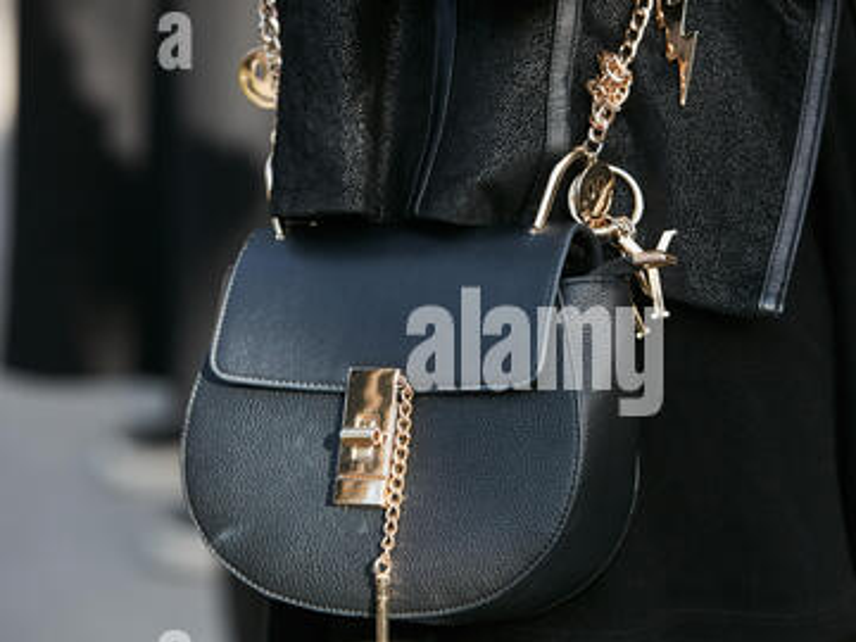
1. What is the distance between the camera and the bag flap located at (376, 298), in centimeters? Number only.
121
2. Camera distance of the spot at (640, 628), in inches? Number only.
49
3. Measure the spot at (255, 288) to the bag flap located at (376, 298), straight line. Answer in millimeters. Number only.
77
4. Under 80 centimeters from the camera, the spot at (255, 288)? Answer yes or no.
no
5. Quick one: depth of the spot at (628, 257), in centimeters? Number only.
121
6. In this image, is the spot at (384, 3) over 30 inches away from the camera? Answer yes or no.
yes
